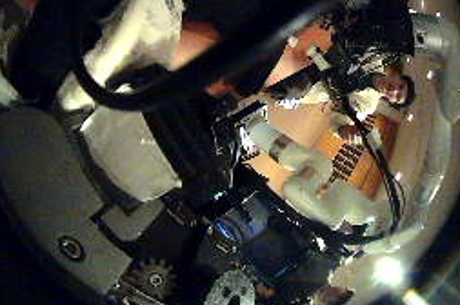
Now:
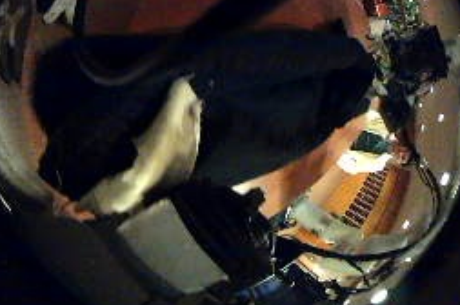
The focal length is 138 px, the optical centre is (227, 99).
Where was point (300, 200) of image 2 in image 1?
[254, 119]
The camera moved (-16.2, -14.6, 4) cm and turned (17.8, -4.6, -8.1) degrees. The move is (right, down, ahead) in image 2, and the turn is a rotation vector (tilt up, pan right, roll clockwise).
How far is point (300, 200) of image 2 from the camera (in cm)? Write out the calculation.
Same point in image 1: (254, 119)
Lens distortion: too large to triangulate
Depth ≈ 41.0 cm
